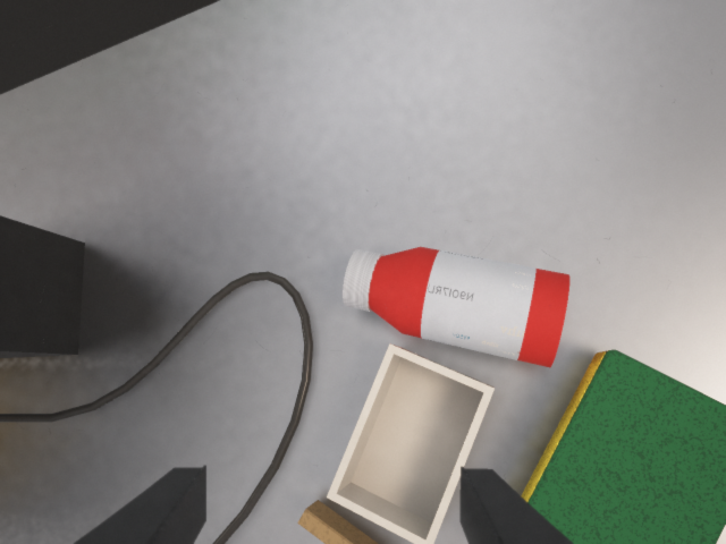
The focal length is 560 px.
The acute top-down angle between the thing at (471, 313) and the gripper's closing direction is 13 degrees.
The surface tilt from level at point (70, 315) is 90 degrees.
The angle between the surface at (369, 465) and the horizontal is 0 degrees.
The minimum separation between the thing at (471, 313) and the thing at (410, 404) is 0.7 cm.
